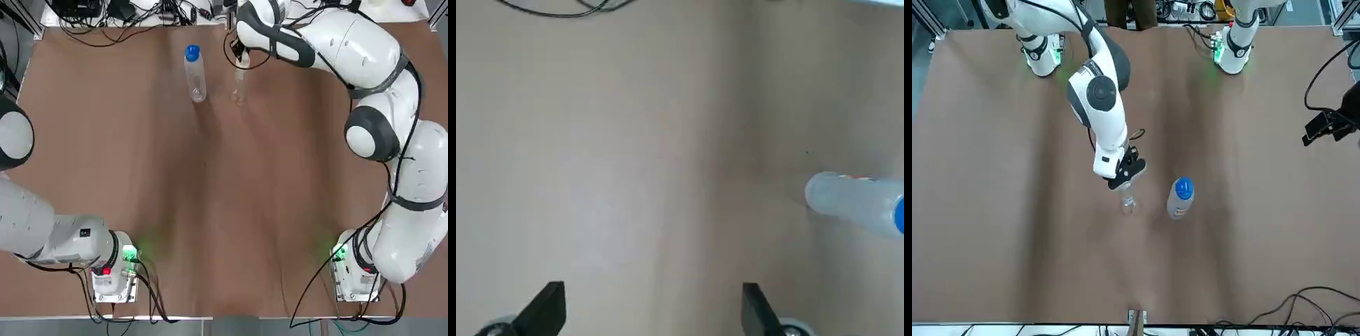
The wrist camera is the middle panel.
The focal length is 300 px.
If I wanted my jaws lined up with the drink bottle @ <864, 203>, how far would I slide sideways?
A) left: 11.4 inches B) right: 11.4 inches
B) right: 11.4 inches
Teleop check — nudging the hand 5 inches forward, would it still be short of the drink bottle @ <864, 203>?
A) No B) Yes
B) Yes
